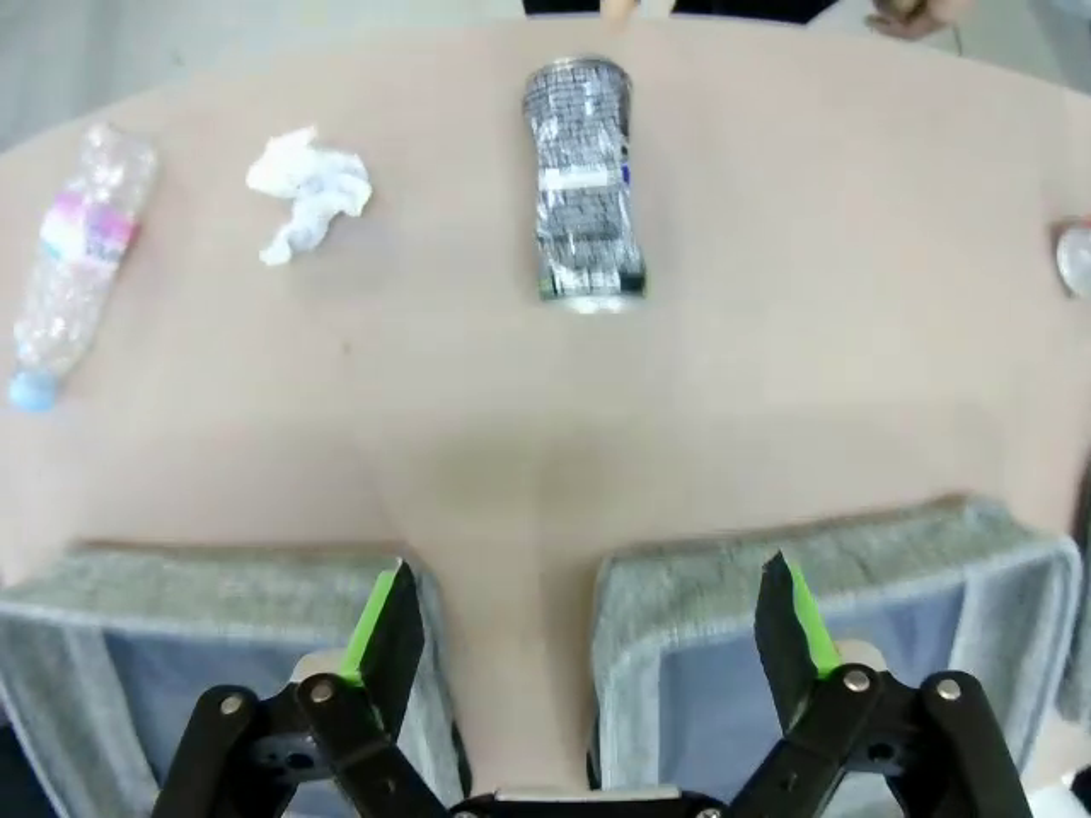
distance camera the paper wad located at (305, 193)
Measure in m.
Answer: Roughly 0.26 m.
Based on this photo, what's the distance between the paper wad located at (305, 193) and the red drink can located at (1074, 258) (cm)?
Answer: That's roughly 47 cm.
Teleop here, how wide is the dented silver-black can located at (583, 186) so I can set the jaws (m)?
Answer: About 0.04 m, judging by the image.
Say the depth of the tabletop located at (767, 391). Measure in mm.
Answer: Depth: 314 mm.
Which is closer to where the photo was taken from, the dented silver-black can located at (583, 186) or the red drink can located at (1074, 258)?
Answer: The dented silver-black can is in front.
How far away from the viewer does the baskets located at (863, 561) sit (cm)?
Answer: Estimated at 27 cm.
